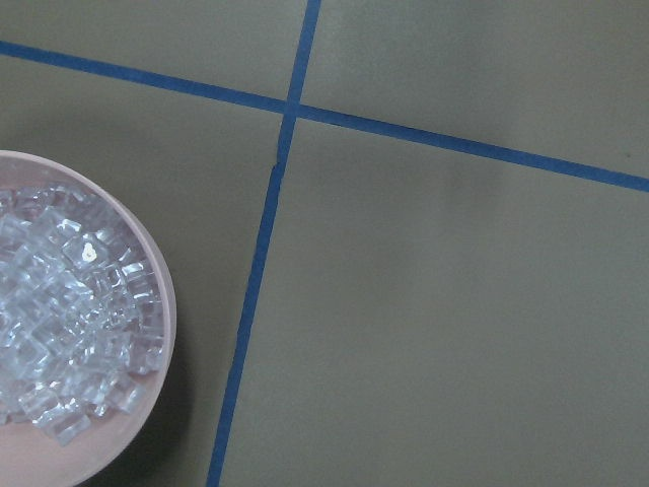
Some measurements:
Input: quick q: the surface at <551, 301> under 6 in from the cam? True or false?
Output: false
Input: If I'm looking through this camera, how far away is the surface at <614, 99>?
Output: 14.2 in
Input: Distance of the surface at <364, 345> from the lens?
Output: 14.3 in
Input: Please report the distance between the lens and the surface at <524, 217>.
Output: 14.3 in
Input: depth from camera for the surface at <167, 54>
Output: 14.0 in
